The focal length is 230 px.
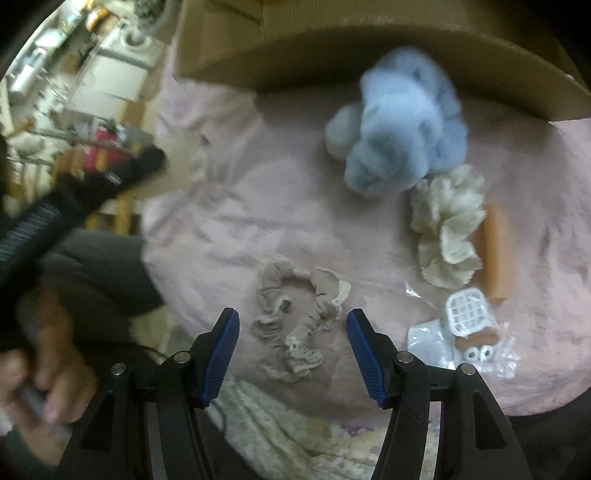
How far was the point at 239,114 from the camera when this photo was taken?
0.569ft

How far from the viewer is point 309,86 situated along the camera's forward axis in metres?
0.14

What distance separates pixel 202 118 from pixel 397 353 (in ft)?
0.87

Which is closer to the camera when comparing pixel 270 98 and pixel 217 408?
pixel 270 98

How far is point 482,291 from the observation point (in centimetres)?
8.1

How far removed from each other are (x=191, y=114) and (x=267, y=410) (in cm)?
35.7

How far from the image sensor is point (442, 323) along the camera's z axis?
91 millimetres

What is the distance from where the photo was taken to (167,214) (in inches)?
9.19

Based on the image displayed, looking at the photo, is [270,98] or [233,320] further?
[270,98]

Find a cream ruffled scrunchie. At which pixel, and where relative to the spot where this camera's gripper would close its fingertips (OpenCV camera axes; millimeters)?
(448, 236), offset (65, -45, -49)

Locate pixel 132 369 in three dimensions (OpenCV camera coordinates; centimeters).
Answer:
(-6.3, 4.4, 6.3)

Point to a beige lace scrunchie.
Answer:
(295, 325)

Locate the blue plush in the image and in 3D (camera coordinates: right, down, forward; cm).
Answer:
(402, 125), at (3.5, -4.3, 5.9)

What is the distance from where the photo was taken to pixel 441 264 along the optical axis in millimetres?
95

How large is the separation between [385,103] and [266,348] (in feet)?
0.48

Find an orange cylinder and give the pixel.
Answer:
(496, 254)

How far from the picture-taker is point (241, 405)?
22.4 cm

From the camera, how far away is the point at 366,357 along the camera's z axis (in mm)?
82

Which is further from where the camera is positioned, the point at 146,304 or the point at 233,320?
the point at 146,304

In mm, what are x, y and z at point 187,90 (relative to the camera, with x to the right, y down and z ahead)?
(-157, -243, 239)

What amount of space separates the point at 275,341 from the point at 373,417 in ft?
0.26
